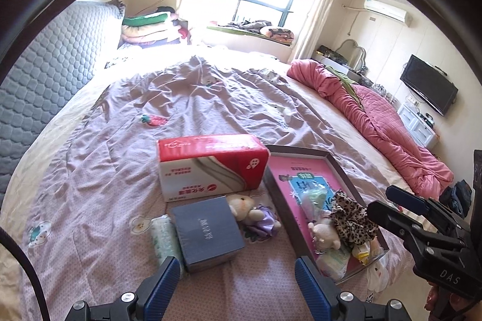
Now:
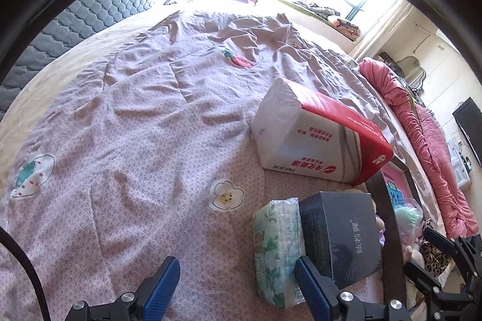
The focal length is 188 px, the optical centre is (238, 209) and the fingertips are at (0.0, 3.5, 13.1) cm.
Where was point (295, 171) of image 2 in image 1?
[187, 197]
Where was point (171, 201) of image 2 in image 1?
[111, 234]
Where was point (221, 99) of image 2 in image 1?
[136, 163]
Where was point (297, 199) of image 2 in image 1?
[166, 215]
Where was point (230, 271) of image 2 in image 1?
[143, 265]
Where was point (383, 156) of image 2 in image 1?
[255, 160]
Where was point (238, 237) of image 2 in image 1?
[147, 246]
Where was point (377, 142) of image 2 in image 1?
[238, 153]
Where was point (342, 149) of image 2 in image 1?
[207, 172]
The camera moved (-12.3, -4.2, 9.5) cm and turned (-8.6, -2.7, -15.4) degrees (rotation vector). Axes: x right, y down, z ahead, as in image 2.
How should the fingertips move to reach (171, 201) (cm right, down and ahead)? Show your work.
Same point in image 1: (111, 234)
Lens distortion: too large to triangulate
Depth ~ 14.1 cm
Right of the camera ~ -5.3 cm
Down from the camera ~ -0.6 cm
From the fingertips = (right, down, depth) - fingertips = (-5.3, -0.6, 14.1) - (0.0, 3.5, 13.1) = (-5.3, -4.1, 1.0) cm
If I closed now, would that point be between the fingertips? no
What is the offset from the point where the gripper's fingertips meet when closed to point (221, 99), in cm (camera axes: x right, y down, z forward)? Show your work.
Same point in image 1: (136, 163)
Lens distortion: too large to triangulate
Depth ~ 20.8 cm
Right of the camera ~ -2.3 cm
Down from the camera ~ -14.0 cm
From the fingertips = (right, down, depth) - fingertips = (-2.3, -14.0, 20.8) - (0.0, 3.5, 13.1) = (-2.3, -17.5, 7.7) cm
If I closed now, would that point be between the fingertips? no
